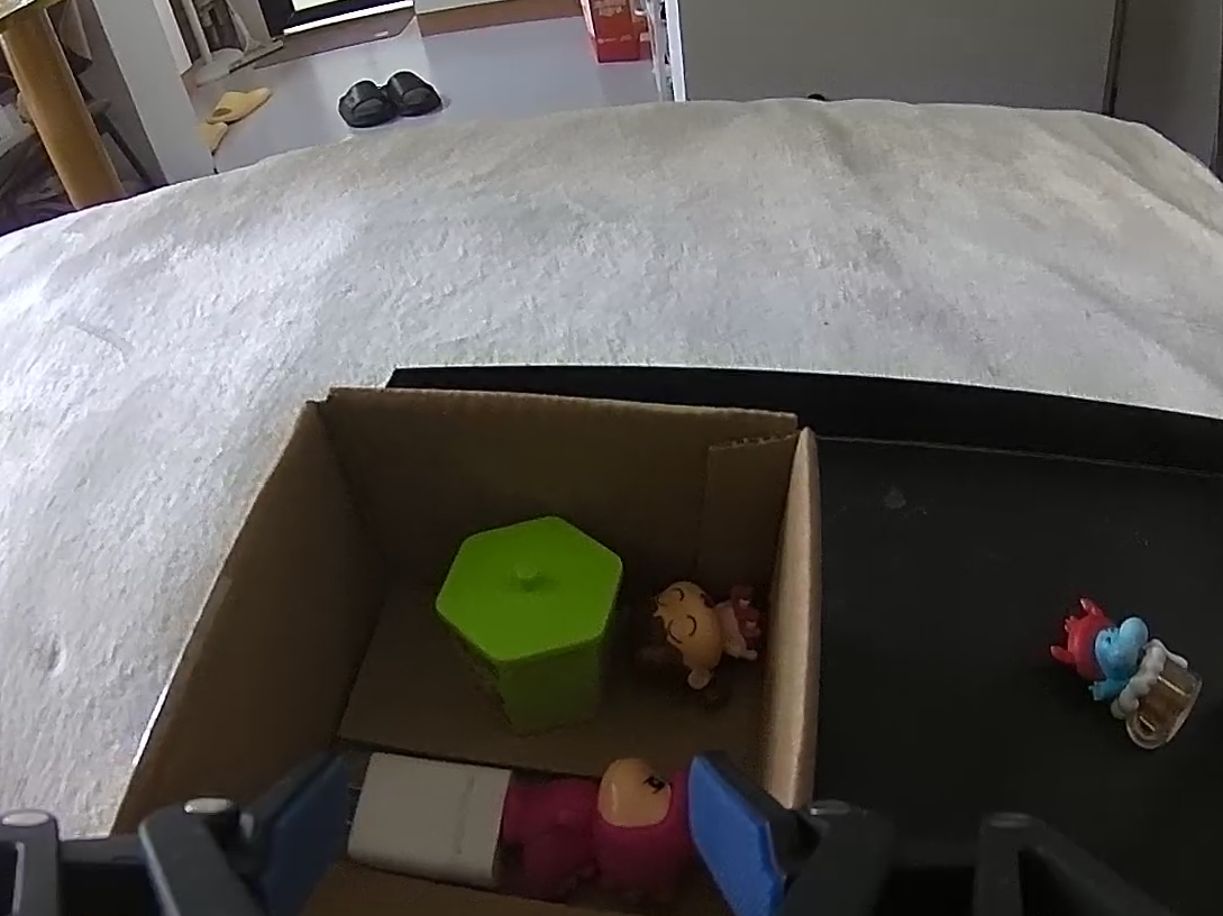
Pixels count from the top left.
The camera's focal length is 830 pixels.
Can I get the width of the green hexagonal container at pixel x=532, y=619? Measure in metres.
0.053 metres

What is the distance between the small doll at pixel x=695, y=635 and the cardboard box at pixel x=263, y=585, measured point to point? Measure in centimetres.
13.2 centimetres

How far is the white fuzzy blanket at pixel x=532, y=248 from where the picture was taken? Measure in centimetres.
50.5 centimetres

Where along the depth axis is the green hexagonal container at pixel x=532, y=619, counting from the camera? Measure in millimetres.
243 millimetres

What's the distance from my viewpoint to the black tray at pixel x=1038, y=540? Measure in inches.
11.5 inches

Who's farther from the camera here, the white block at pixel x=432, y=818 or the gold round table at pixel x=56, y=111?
the gold round table

